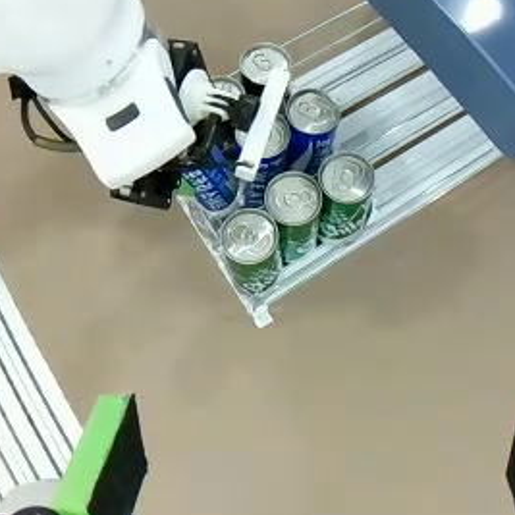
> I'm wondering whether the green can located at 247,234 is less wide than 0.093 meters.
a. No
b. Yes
b
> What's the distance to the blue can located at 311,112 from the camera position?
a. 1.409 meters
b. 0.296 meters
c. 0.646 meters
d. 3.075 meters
c
